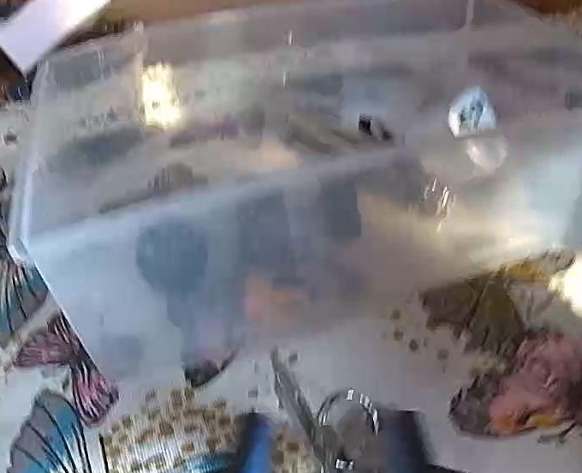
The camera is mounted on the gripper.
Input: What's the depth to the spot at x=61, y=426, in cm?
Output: 16.3cm
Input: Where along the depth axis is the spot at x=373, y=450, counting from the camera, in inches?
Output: 6.1in
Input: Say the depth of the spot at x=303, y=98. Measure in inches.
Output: 12.9in
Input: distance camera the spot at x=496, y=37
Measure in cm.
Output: 28.3cm
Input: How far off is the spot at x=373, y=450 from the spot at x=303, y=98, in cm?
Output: 23.3cm
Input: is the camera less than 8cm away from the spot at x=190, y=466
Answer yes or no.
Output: no
